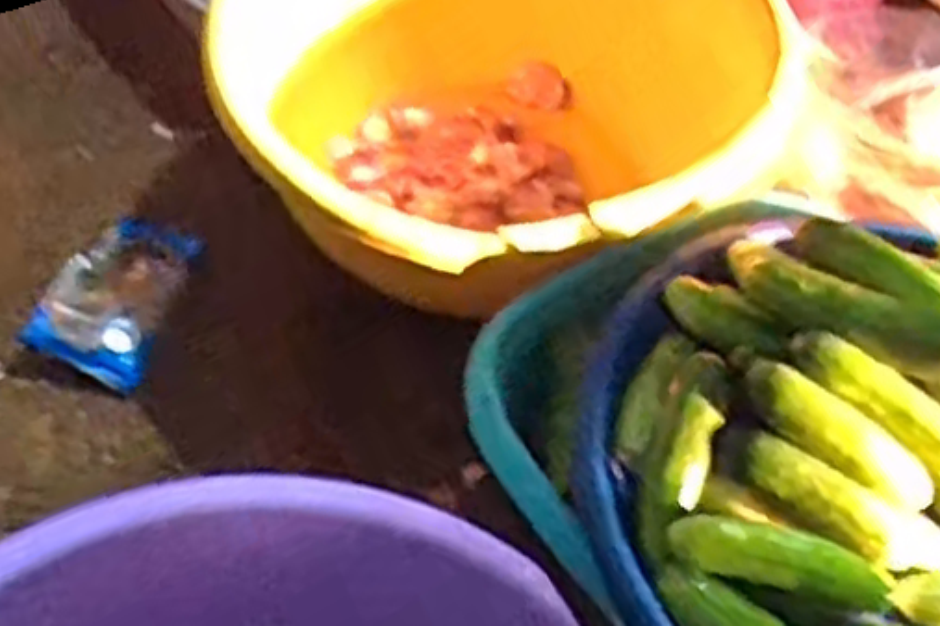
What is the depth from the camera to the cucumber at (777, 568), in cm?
57.9
